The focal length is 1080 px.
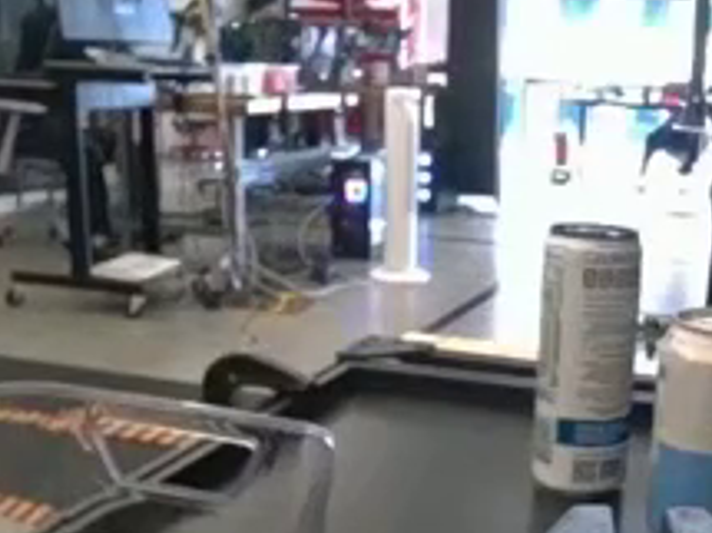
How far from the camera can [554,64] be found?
459.7 centimetres

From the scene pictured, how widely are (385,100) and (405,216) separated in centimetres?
47.1

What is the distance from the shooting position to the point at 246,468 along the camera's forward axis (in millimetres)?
664

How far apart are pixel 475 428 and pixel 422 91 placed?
3.855 m

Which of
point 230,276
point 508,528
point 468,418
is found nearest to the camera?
point 508,528

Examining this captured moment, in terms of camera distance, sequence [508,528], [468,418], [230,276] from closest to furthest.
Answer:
[508,528] → [468,418] → [230,276]

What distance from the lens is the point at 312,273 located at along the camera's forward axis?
15.095ft

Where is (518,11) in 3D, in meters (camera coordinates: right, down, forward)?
(0.705, -1.088, 4.655)

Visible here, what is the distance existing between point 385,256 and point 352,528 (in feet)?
12.697

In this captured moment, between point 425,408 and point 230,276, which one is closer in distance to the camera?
point 425,408

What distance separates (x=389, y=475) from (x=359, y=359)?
0.201 meters

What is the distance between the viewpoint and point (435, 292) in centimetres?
434.5

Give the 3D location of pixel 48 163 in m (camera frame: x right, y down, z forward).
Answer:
(-1.171, -0.388, 4.527)

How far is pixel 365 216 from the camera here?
4807 millimetres

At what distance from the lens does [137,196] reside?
4.477 metres

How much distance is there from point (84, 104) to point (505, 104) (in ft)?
5.401

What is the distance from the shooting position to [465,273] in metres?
4.647

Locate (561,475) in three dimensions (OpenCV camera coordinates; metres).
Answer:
(0.121, 0.123, 0.616)

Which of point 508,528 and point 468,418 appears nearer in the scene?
point 508,528

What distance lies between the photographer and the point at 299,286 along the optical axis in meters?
4.476

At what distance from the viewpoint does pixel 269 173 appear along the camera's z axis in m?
4.527

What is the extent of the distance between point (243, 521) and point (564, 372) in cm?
19.6
